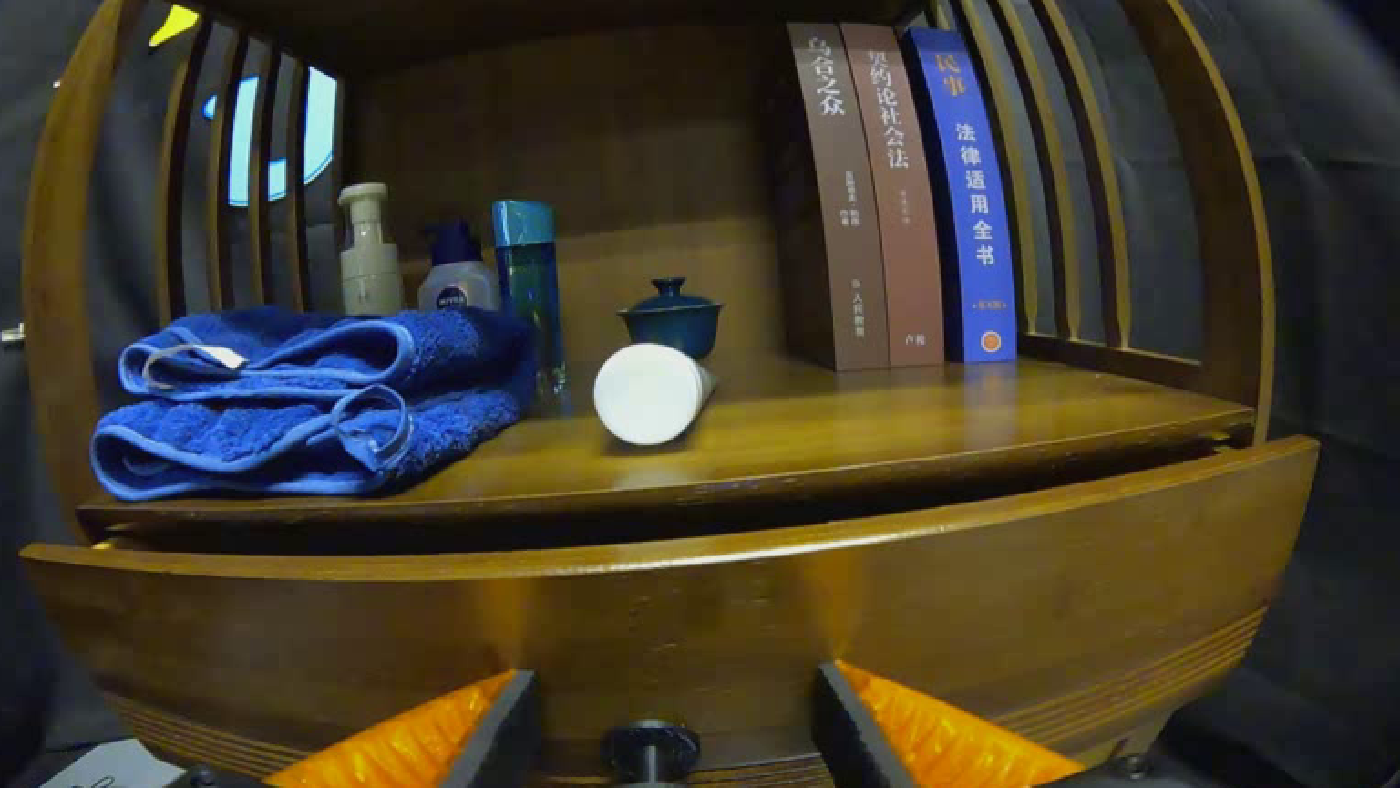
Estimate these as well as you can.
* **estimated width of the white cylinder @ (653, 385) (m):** 0.037
